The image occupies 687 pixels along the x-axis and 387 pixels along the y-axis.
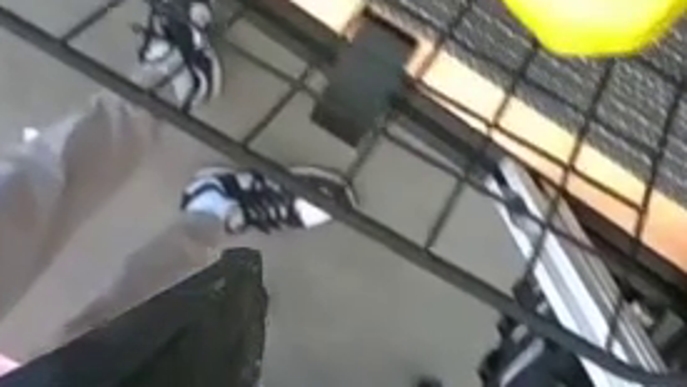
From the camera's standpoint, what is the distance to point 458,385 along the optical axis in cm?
157.2

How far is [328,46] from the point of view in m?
0.340

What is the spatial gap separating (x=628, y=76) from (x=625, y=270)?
86mm

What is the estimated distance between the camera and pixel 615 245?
337mm

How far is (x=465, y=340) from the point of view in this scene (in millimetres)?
1503

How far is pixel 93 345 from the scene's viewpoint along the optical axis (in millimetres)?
81

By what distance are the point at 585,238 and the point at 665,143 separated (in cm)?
5.2

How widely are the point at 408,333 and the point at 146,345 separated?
4.894 feet

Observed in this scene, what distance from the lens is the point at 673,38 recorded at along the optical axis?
0.282 meters

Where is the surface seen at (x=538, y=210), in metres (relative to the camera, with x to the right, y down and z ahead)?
(0.080, 0.007, 0.325)

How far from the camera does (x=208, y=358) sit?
0.293 feet

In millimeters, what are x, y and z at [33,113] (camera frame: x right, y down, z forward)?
(-586, -157, 1644)

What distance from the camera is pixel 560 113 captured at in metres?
0.316

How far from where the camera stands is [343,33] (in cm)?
33.5

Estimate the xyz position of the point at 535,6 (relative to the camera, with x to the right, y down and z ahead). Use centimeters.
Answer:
(5.7, -5.5, 23.0)
